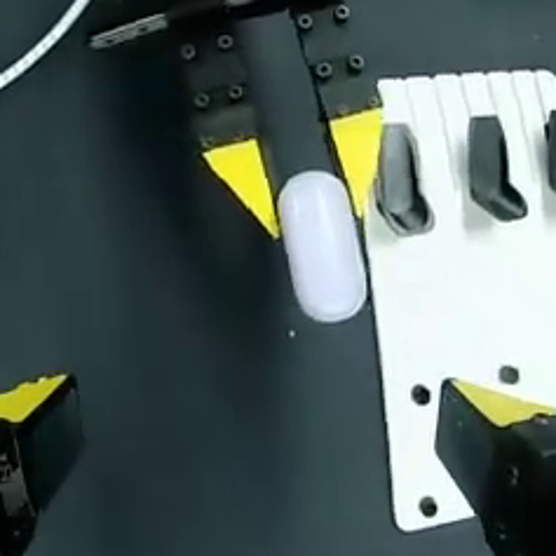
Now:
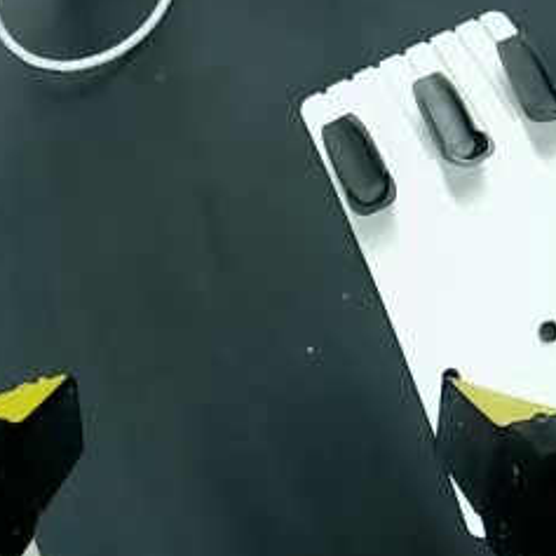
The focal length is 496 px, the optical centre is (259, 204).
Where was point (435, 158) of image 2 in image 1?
[461, 190]
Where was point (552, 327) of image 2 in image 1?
[512, 372]
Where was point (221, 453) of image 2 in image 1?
[177, 413]
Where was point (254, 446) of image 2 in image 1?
[214, 413]
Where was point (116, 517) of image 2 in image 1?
hidden
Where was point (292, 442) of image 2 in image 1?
[253, 416]
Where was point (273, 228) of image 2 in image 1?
hidden
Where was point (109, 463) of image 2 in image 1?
hidden
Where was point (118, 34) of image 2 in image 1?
out of view
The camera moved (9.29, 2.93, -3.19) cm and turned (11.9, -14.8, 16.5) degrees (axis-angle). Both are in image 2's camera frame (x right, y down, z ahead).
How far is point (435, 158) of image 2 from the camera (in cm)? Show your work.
Match in image 1: (461, 190)
Lens distortion: too large to triangulate
Depth ≈ 28.8 cm
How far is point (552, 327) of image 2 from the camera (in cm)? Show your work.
Match in image 1: (512, 372)
Lens distortion: too large to triangulate
Depth ≈ 22.9 cm
